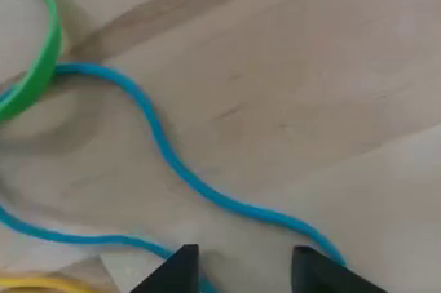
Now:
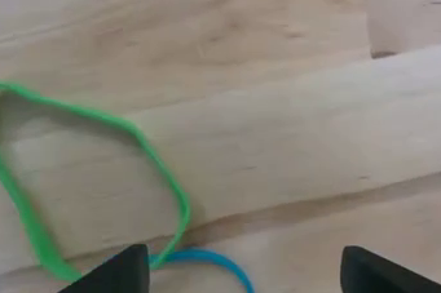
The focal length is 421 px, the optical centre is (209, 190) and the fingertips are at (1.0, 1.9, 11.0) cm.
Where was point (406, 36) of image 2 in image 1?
out of view
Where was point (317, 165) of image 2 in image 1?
out of view
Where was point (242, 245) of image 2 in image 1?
[143, 56]
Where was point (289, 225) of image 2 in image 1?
[199, 16]
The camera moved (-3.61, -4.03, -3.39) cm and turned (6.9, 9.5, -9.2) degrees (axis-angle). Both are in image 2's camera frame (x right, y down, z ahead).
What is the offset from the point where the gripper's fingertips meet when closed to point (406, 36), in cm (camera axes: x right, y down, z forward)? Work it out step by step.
Match in image 1: out of view, so can't triangulate
Depth ≈ 12.2 cm
Right of the camera = (x - centre x) · depth / focal length = (406 - 209) · 12.2 / 421 = 5.7 cm
Down from the camera = (y - centre y) · depth / focal length = (36 - 190) · 12.2 / 421 = -4.5 cm
From the fingertips = (right, down, depth) - fingertips = (5.7, -4.5, 12.2) - (1.0, 1.9, 11.0) = (4.7, -6.4, 1.2) cm
Between the fingers? no
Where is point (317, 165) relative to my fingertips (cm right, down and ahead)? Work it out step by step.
Match in image 1: out of view, so can't triangulate
Depth ≈ 12.9 cm
Right of the camera = (x - centre x) · depth / focal length = (317 - 209) · 12.9 / 421 = 3.3 cm
Down from the camera = (y - centre y) · depth / focal length = (165 - 190) · 12.9 / 421 = -0.8 cm
From the fingertips = (right, down, depth) - fingertips = (3.3, -0.8, 12.9) - (1.0, 1.9, 11.0) = (2.3, -2.7, 1.9) cm
Between the fingers? no
